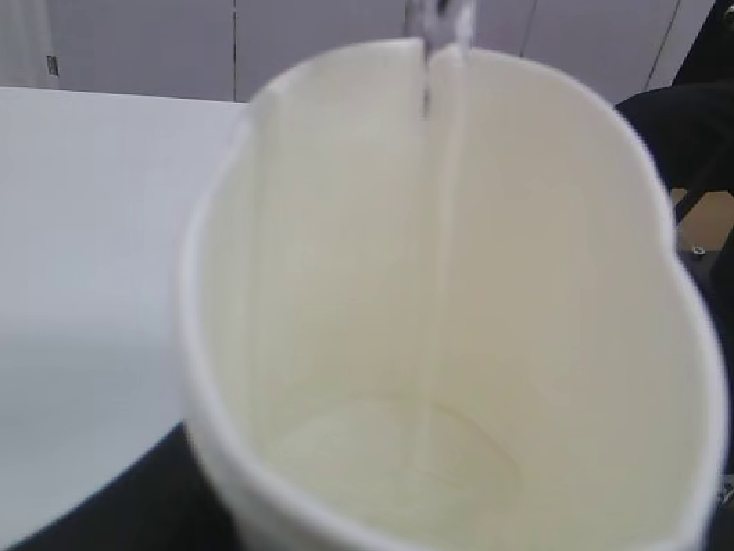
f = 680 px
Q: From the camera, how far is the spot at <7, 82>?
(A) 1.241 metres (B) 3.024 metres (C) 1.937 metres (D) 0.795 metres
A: A
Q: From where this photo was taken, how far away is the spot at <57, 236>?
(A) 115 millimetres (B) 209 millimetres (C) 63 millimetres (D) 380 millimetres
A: D
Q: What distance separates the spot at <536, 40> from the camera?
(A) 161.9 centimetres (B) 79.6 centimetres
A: A
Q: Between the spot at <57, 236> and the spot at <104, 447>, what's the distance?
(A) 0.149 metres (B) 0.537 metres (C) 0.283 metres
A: A
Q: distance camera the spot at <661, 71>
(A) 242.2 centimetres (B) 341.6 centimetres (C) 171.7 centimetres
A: C
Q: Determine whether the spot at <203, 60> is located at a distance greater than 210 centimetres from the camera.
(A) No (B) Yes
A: A
